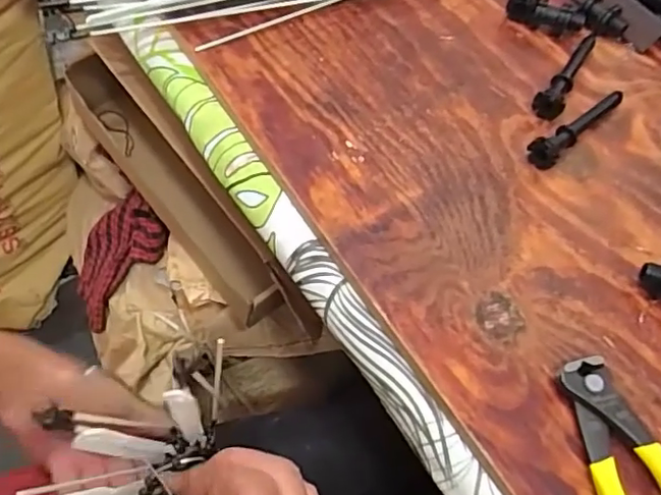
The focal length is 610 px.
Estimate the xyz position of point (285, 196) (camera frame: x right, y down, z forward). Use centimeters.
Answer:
(-3.0, -3.5, 41.0)

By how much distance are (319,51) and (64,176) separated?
75.9 centimetres

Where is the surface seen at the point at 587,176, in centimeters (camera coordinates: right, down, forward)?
(17.5, -4.8, 41.5)

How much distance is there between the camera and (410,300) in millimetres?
360

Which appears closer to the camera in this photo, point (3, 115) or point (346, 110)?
point (346, 110)

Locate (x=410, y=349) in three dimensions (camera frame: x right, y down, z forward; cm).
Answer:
(4.5, 5.8, 34.3)

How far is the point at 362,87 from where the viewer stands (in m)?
0.446

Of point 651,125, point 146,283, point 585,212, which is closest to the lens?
point 585,212

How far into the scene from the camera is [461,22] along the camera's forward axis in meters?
0.488

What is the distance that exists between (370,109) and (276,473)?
26.1 centimetres

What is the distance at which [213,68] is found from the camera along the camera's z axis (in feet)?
1.465

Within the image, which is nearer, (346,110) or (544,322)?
(544,322)

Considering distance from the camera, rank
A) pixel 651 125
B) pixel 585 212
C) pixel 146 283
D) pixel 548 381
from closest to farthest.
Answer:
pixel 548 381 → pixel 585 212 → pixel 651 125 → pixel 146 283

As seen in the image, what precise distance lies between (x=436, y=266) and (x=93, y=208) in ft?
2.971

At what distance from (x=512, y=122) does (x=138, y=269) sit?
0.587 meters

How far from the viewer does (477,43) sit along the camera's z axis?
18.55 inches

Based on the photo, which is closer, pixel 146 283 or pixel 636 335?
pixel 636 335

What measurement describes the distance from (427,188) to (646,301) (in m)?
0.150

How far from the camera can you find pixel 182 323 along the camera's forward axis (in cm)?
78.2

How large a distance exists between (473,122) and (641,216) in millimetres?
128

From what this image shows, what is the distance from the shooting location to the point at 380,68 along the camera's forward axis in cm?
45.9

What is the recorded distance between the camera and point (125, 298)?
0.865 meters

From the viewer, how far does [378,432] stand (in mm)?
540
